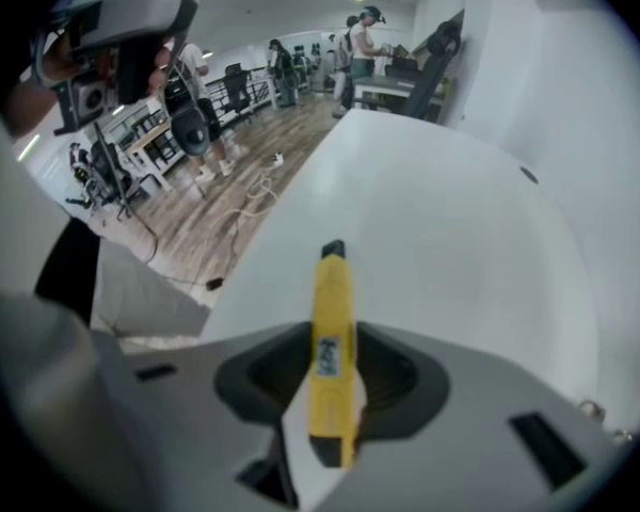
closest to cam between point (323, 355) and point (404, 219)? Point (323, 355)
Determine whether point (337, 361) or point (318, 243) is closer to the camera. Point (337, 361)
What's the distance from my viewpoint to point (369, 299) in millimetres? 120 mm
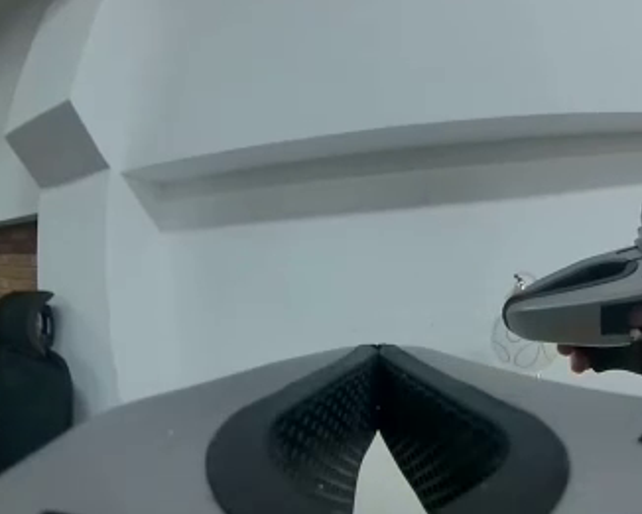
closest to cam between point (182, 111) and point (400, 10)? Point (400, 10)
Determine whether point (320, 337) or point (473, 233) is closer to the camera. Point (473, 233)
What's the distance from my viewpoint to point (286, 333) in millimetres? 799 mm
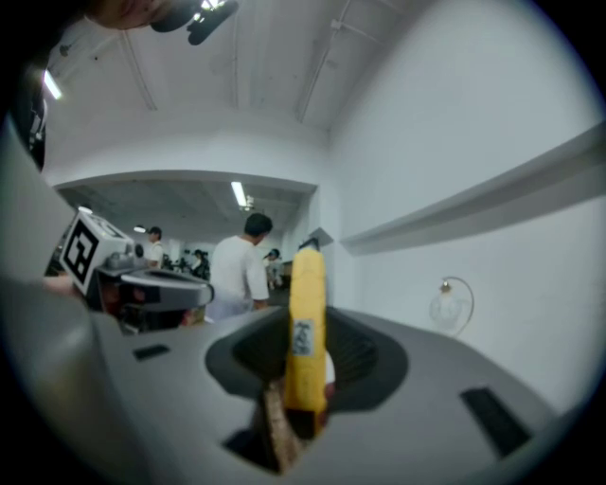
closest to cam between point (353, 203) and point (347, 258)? Point (353, 203)
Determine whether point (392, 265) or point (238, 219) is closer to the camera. Point (392, 265)
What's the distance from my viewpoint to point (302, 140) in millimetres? 1650 mm
